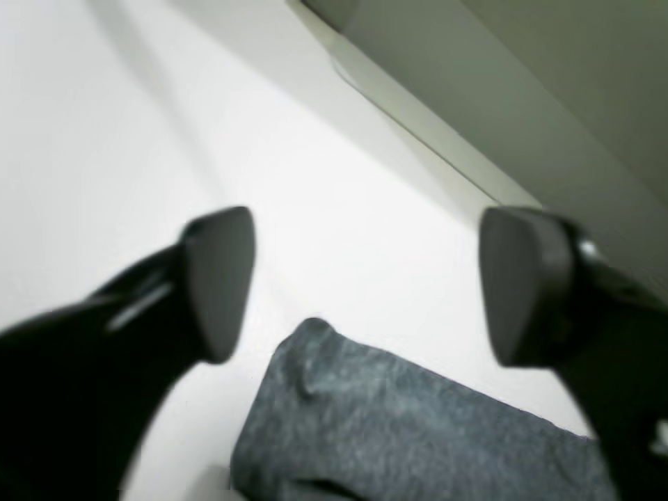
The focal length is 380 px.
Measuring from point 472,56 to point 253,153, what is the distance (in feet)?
0.811

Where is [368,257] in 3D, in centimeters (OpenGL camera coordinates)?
(3.0, -0.6, -31.7)

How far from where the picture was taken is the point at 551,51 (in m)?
0.345

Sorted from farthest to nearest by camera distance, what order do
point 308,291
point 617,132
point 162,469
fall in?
point 617,132
point 308,291
point 162,469

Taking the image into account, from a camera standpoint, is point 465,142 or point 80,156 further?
point 465,142

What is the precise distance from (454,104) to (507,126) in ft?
0.216

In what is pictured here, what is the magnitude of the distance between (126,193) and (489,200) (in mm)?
368

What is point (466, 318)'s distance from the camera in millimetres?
337

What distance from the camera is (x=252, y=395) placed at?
0.757 ft

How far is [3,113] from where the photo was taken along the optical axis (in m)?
0.241

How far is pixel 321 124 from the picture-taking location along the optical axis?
362 mm

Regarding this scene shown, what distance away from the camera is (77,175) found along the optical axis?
0.800ft

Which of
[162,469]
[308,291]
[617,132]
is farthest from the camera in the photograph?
[617,132]

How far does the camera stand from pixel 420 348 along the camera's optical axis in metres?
0.299

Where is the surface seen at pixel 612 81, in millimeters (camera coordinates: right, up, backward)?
(271, 165, -342)

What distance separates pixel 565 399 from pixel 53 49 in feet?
1.674

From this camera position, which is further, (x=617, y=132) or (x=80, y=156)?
(x=617, y=132)

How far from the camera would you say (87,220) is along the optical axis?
0.770 ft

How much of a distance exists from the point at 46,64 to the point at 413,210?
298mm

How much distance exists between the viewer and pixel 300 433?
0.748ft

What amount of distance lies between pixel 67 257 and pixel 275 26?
0.994 feet

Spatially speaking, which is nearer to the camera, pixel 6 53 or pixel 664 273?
pixel 6 53

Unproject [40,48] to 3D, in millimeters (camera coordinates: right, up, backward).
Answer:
(-195, 135, -270)
